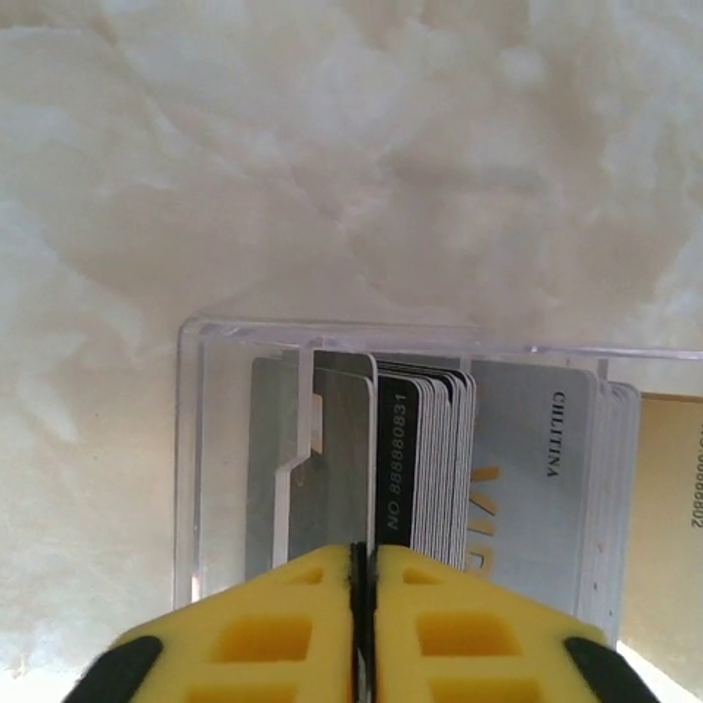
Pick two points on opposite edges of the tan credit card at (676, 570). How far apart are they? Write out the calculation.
True size: about 7.6 cm
Opposite edges: (666, 675), (693, 398)
Apparent size = sqrt((693 - 666)^2 + (675 - 398)^2) = 278 px
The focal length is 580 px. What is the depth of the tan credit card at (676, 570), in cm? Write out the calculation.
Depth = focal length * true size / apparent size = 580 * 7.6 / 278 = 15.9 cm
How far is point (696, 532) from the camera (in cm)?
14.9
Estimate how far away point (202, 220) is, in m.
0.14
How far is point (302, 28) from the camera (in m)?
0.15
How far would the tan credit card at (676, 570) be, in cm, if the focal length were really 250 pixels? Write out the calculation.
Depth = focal length * true size / apparent size = 250 * 7.6 / 278 = 6.8 cm
